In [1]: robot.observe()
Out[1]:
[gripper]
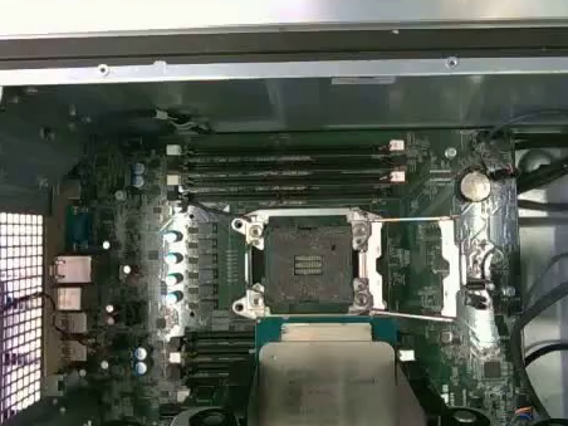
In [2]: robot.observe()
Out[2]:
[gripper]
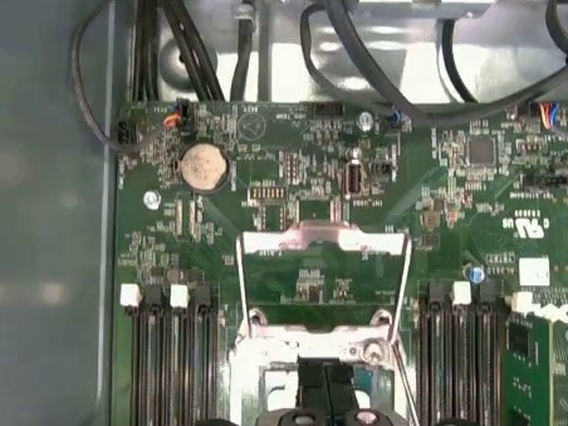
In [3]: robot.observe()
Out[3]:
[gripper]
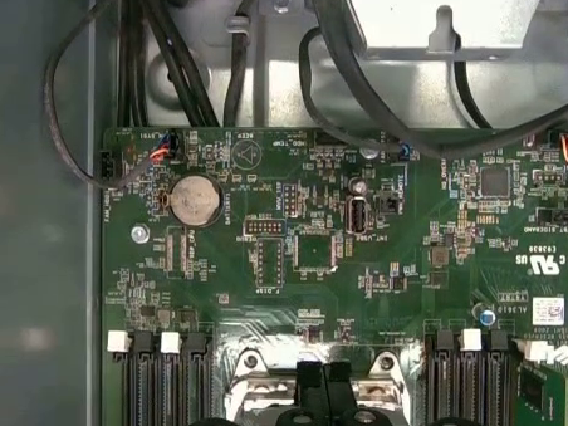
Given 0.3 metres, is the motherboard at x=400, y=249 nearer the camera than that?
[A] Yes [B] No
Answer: [A] Yes
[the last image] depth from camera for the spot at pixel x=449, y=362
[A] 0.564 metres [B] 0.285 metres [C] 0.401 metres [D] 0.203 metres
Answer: [D] 0.203 metres
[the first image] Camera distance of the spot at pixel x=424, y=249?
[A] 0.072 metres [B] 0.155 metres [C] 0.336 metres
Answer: [C] 0.336 metres
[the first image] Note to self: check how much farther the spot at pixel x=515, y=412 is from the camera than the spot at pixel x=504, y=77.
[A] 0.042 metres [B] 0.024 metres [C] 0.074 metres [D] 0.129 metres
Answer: [D] 0.129 metres
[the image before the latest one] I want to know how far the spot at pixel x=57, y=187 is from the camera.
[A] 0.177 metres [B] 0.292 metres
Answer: [A] 0.177 metres
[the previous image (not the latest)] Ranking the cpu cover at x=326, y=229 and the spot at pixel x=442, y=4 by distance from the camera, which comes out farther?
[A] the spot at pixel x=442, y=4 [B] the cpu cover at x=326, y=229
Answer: [B] the cpu cover at x=326, y=229
